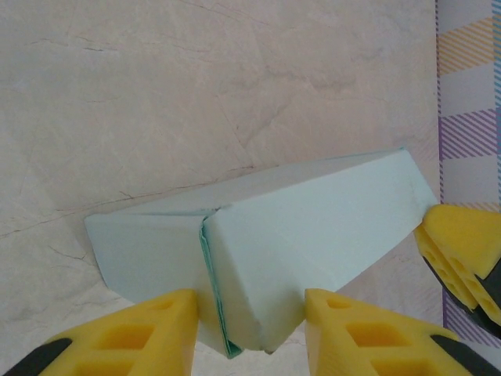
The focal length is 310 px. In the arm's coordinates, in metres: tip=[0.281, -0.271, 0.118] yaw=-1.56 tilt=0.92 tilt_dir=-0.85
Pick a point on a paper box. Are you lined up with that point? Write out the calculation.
Paper box: at (253, 239)
Going straight down, the gripper lands at: (248, 305)
Error right in the image: about -0.003 m
Error up in the image: about 0.020 m
Image right, in the arm's axes = (cos(yaw), sin(yaw)) = (cos(-1.56), sin(-1.56)) = (0.011, -1.000)
Image up, in the arm's axes = (-sin(yaw), cos(yaw)) = (1.000, 0.011)
Move = error right * image right + error up * image up = -0.003 * (0.011, -1.000) + 0.020 * (1.000, 0.011) = (0.020, 0.003) m
New position = tip + move = (0.281, -0.271) + (0.020, 0.003) = (0.301, -0.268) m
Distance to move = sqrt(0.020^2 + 0.003^2) = 0.02022 m
Lined up (within 0.02 m)? 0.02022 >= 0.02, so no
